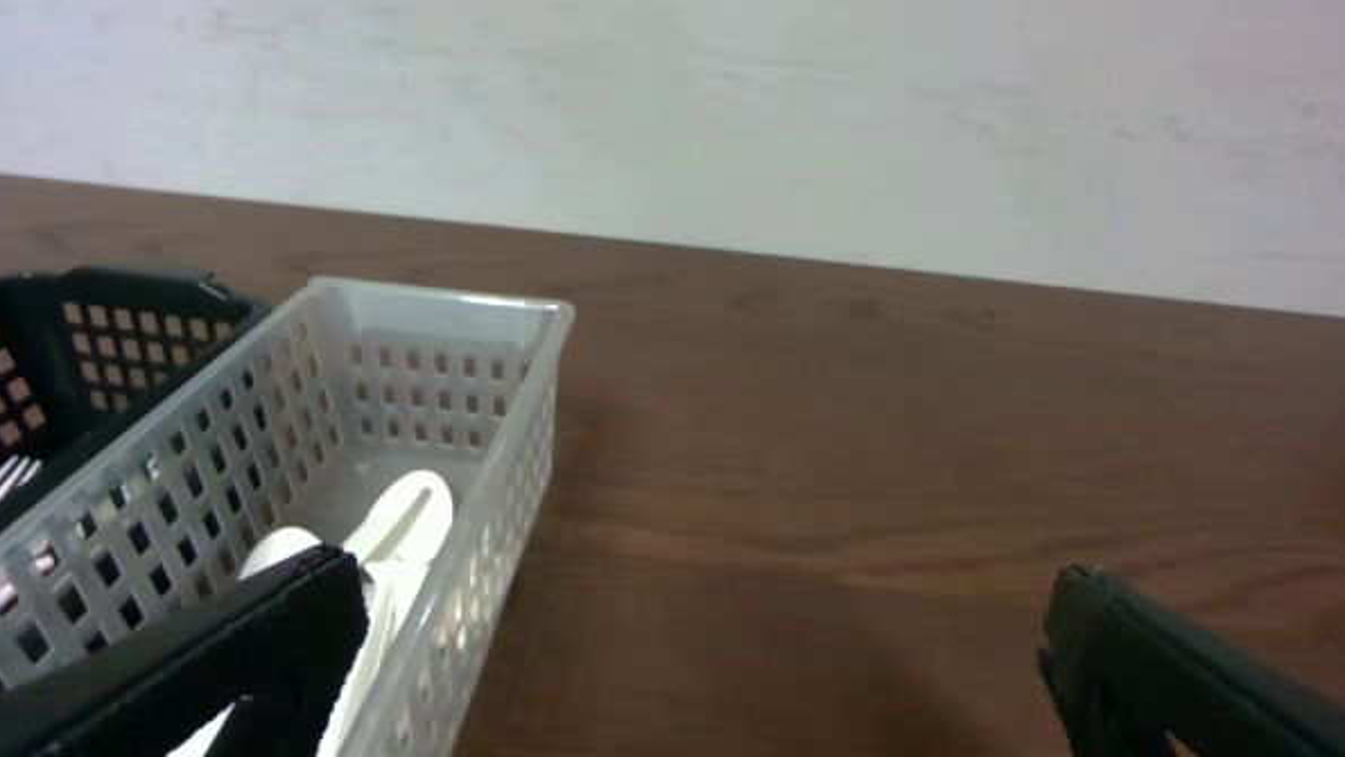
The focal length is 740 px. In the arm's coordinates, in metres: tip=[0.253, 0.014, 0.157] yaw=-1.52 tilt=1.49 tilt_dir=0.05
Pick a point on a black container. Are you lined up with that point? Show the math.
Black container: pixel (100, 335)
Spot straight below the gripper: below the image
Gap right in the image ≈ -0.270 m
Gap up in the image ≈ 0.220 m
Image right, in the arm's axes = (cos(yaw), sin(yaw)) = (cos(-1.52), sin(-1.52)) = (0.051, -0.999)
Image up, in the arm's axes = (-sin(yaw), cos(yaw)) = (0.999, 0.051)
Move = gap right × image right + gap up × image up = -0.270 × (0.051, -0.999) + 0.220 × (0.999, 0.051) = (0.206, 0.281) m
New position = tip + move = (0.253, 0.014) + (0.206, 0.281) = (0.459, 0.295) m
Length of the move = √(0.206² + 0.281²) = 0.348 m
Lined up (within 0.02 m)? 0.348 ≥ 0.02, so no
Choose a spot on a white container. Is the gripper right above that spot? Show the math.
White container: pixel (385, 383)
Spot straight below the gripper: below the image
Gap right in the image ≈ -0.149 m
Gap up in the image ≈ 0.229 m
Image right, in the arm's axes = (cos(yaw), sin(yaw)) = (cos(-1.52), sin(-1.52)) = (0.051, -0.999)
Image up, in the arm's axes = (-sin(yaw), cos(yaw)) = (0.999, 0.051)
Move = gap right × image right + gap up × image up = -0.149 × (0.051, -0.999) + 0.229 × (0.999, 0.051) = (0.221, 0.161) m
New position = tip + move = (0.253, 0.014) + (0.221, 0.161) = (0.474, 0.175) m
Length of the move = √(0.221² + 0.161²) = 0.273 m
Lined up (within 0.02 m)? 0.273 ≥ 0.02, so no
